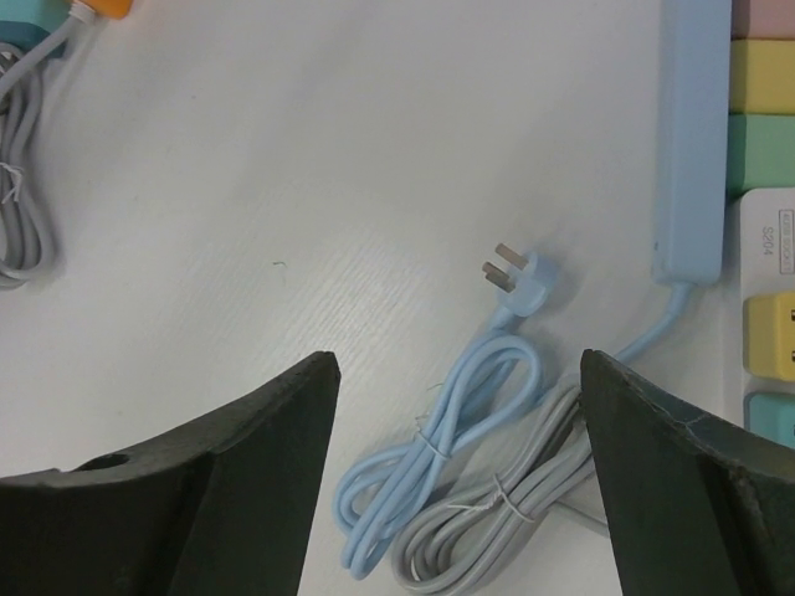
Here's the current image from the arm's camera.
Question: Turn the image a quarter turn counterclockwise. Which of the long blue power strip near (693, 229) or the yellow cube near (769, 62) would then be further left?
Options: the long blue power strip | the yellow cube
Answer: the yellow cube

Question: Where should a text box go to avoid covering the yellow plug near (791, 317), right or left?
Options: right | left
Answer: left

